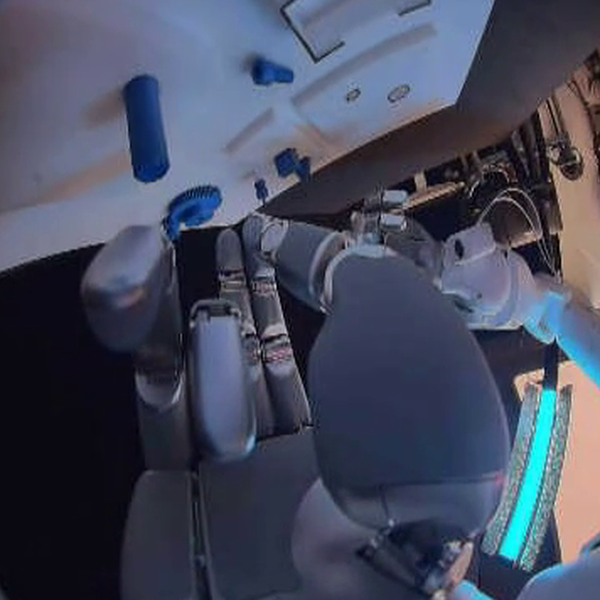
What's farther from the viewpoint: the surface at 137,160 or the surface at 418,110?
the surface at 418,110
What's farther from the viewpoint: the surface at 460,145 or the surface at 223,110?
the surface at 460,145
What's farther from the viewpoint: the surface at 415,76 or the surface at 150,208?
the surface at 150,208
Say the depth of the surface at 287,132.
about 187 millimeters
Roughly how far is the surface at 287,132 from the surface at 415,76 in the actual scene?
about 124 millimeters
